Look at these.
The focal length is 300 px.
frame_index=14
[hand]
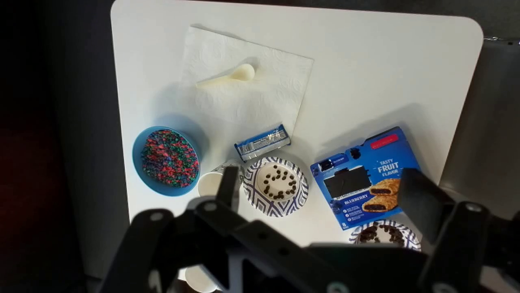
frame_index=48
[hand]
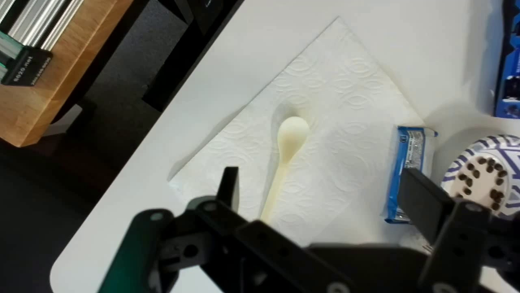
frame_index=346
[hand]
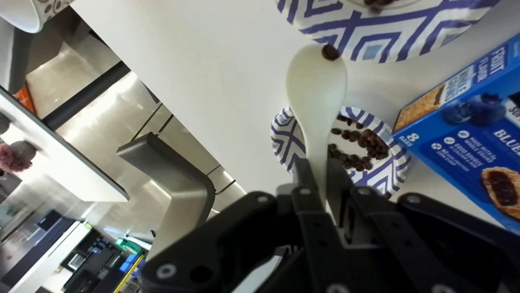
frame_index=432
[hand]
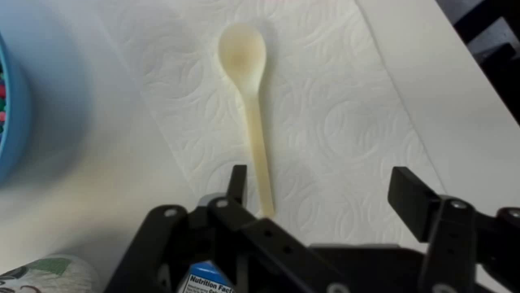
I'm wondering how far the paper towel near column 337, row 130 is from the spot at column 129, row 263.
~7.4 inches

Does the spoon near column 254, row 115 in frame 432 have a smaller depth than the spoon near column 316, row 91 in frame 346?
no

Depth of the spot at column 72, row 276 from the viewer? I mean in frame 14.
~63.6 inches

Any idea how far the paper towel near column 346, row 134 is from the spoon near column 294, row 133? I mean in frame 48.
~2.6 inches

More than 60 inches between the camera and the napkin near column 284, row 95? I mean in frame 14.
no

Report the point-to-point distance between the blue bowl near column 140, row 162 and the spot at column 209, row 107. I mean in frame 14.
~8.9 inches

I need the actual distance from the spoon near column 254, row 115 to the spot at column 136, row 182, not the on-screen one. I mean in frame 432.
~4.0 inches

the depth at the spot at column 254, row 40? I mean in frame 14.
~24.4 inches

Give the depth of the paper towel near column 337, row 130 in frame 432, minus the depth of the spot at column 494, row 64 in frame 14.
-18.6 inches

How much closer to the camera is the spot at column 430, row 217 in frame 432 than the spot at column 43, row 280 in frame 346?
188.7 inches

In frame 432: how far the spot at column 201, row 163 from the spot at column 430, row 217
~6.2 inches

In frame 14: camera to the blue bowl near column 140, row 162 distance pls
~29.1 inches

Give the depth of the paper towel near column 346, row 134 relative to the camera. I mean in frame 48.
~14.5 inches

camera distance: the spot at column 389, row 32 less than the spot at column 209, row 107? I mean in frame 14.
yes

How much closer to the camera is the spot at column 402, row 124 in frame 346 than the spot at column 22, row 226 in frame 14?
42.0 inches

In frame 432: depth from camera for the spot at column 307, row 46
~9.4 inches

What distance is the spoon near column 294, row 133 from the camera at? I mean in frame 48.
~14.0 inches

